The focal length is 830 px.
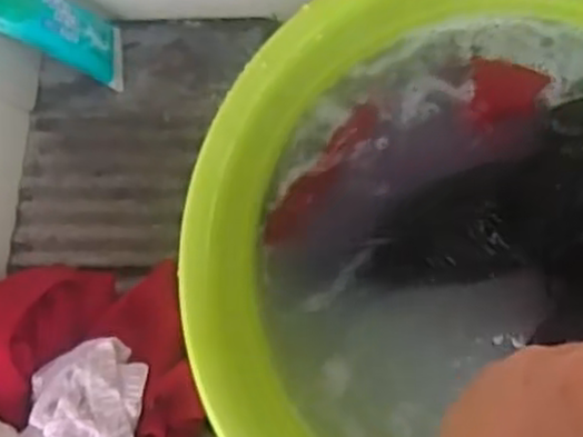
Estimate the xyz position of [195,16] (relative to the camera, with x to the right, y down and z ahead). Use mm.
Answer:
(-77, -164, 672)

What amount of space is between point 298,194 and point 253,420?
16.2 cm

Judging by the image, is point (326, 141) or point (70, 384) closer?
point (70, 384)

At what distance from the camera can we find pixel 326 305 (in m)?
0.585

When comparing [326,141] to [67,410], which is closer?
[67,410]

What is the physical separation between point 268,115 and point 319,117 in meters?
0.062

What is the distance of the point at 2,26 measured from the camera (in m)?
0.583

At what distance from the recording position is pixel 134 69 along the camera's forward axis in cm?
68.2

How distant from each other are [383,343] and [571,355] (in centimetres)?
28.5

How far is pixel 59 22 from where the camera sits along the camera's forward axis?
61.2cm

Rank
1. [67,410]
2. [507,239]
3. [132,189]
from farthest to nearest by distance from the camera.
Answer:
[132,189] > [507,239] > [67,410]

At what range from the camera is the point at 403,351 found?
57.6cm

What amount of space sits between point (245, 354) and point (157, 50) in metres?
0.282

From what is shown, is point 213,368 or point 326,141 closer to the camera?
point 213,368

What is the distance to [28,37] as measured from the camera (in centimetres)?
60.3

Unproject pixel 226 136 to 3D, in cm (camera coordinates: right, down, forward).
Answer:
(-4.1, -5.3, 53.0)

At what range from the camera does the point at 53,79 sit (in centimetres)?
68.4

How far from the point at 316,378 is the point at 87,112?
282mm

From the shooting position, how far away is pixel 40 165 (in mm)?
651

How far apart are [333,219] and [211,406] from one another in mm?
158

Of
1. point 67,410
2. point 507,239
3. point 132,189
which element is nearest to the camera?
point 67,410

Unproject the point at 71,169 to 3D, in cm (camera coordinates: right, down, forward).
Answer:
(-16.7, -3.8, 64.5)

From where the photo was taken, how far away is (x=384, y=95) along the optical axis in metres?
0.588
